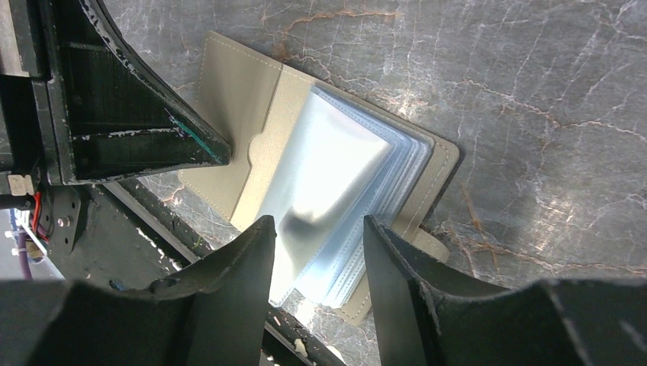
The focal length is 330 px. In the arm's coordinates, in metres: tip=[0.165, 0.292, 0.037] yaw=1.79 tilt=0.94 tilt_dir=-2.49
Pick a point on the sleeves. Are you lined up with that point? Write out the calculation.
Sleeves: pixel (335, 171)
Going straight down, the gripper lands at: (335, 217)
Offset right in the picture ≈ 0.002 m
Offset up in the picture ≈ 0.023 m
Picture right, in the arm's axes = (cos(yaw), sin(yaw)) = (cos(1.79), sin(1.79)) = (-0.217, 0.976)
Picture up, in the arm's axes = (-sin(yaw), cos(yaw)) = (-0.976, -0.217)
Move = offset right * picture right + offset up * picture up = 0.002 * (-0.217, 0.976) + 0.023 * (-0.976, -0.217) = (-0.023, -0.003) m
New position = tip + move = (0.165, 0.292) + (-0.023, -0.003) = (0.142, 0.289) m
Distance to move = sqrt((-0.023)^2 + (-0.003)^2) = 0.023 m
Lined up (within 0.02 m)? 0.023 >= 0.02, so no
